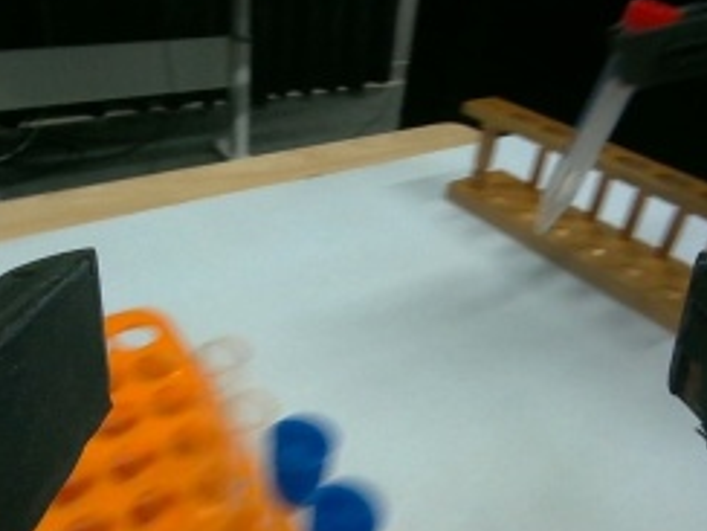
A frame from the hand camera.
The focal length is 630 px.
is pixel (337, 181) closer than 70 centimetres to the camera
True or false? true
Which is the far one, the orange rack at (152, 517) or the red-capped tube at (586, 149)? The red-capped tube is further away.
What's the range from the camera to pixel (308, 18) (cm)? 241.1 centimetres, roughly.
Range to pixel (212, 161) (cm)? Pixel (212, 161) sits about 199.5 centimetres away.
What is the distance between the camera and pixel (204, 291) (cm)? It's 39.2 centimetres away.
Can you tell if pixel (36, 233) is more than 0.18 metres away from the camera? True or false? true
